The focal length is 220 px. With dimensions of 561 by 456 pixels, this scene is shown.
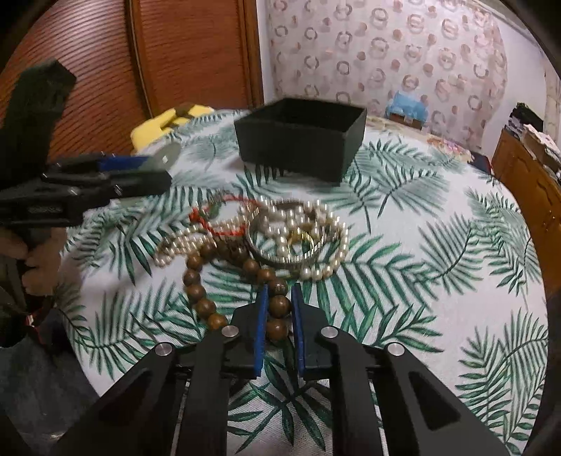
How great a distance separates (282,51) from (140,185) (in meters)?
2.34

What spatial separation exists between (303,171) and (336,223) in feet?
0.27

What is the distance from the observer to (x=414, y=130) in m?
1.02

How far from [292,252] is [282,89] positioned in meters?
2.37

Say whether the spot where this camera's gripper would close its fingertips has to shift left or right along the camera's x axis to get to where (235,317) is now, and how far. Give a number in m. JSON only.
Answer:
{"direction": "left", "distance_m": 0.020}

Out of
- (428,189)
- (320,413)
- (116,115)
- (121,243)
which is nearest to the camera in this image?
(320,413)

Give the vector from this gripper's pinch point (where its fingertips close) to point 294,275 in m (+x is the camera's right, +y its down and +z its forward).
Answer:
(0.010, -0.009, 0.022)

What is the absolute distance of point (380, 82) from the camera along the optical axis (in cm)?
141.8

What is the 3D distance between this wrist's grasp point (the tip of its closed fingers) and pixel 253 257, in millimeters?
38

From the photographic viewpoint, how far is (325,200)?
20.0 centimetres

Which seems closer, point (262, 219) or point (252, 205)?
point (262, 219)

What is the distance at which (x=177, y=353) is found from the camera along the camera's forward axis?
0.07 meters

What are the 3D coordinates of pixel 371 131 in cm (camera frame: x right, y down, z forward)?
(15.2, -17.4, 30.3)

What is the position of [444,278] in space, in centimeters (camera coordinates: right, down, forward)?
(13.3, 3.4, 13.5)

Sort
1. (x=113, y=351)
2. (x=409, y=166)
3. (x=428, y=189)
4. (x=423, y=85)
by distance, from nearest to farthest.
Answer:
(x=113, y=351), (x=428, y=189), (x=409, y=166), (x=423, y=85)

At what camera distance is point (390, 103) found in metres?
1.51

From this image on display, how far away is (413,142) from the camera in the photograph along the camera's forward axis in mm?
274

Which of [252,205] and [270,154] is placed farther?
[270,154]

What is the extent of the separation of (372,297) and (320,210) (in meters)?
0.08

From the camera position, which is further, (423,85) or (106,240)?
(423,85)

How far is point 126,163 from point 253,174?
0.14 meters

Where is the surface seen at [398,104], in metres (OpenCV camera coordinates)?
(1.056, -1.176, 1.441)

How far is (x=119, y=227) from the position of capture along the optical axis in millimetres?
199

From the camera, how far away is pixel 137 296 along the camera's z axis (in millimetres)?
143

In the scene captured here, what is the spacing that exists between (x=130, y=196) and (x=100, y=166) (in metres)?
0.09

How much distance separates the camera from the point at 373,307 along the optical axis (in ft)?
0.42

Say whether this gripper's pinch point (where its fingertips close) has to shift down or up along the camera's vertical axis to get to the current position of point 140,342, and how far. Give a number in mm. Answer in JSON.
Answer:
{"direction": "down", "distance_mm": 39}
